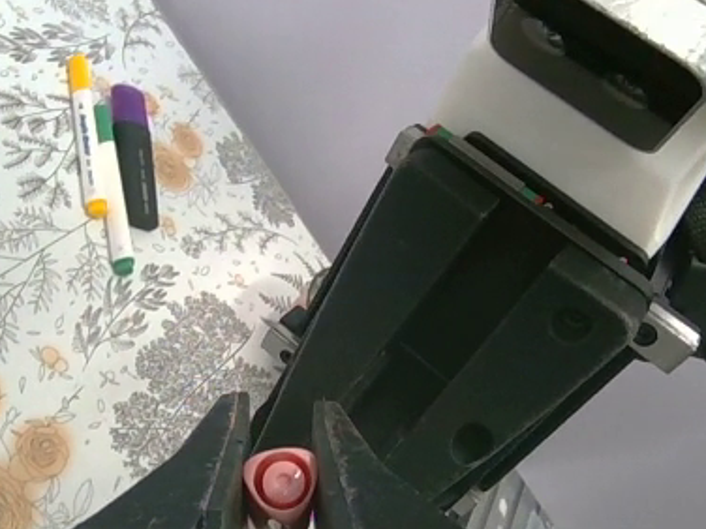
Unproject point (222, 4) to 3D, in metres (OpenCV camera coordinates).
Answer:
(-0.112, -0.220, 0.636)

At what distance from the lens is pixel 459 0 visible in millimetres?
574

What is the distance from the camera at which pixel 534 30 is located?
5.47 inches

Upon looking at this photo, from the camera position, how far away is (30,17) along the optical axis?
0.477 meters

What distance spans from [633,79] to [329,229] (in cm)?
52.8

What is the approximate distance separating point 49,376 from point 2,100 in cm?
17.4

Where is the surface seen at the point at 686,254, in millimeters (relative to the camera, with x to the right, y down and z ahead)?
(93, -2, 215)

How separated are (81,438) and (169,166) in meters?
0.226

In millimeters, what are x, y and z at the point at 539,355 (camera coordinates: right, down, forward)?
(38, 19, 153)

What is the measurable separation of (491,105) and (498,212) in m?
0.022

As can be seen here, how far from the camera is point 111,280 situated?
1.388 feet

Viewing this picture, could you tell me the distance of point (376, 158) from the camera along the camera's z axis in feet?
2.082

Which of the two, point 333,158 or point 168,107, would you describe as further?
point 333,158

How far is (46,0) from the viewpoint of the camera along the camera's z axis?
498 millimetres

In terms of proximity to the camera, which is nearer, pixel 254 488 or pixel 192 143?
pixel 254 488

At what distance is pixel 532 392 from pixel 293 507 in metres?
0.065

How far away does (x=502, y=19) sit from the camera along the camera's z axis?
0.141m

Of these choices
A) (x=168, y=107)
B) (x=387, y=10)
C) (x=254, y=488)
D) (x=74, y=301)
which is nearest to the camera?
(x=254, y=488)

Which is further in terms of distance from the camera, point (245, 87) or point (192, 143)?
point (245, 87)

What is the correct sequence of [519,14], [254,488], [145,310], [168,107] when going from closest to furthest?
1. [254,488]
2. [519,14]
3. [145,310]
4. [168,107]

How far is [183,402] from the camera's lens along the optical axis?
16.60 inches

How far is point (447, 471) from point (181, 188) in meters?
0.396

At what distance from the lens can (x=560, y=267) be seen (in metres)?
0.149
